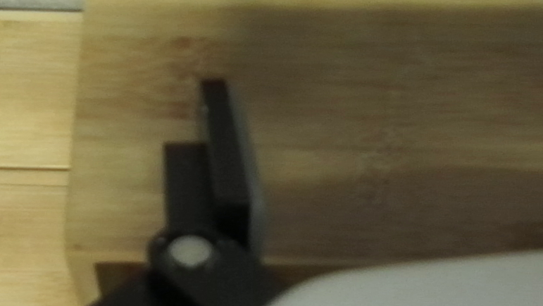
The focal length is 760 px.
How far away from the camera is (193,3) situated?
174mm

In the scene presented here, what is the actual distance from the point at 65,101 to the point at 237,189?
205 millimetres

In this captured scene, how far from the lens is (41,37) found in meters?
0.314

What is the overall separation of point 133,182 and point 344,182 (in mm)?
43

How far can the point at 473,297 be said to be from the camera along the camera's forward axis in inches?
3.25

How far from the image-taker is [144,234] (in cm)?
14.8

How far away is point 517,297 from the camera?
8.3 centimetres

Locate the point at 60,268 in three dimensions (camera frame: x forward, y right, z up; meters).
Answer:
(0.273, -0.077, -0.042)

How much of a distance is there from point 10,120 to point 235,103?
187mm

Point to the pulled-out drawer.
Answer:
[377, 82]

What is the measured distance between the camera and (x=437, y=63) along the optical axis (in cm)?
17.4

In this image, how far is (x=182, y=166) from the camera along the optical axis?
0.131 meters

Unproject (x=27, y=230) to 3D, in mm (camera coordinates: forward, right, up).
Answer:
(277, -91, -29)

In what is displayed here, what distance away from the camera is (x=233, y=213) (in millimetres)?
112
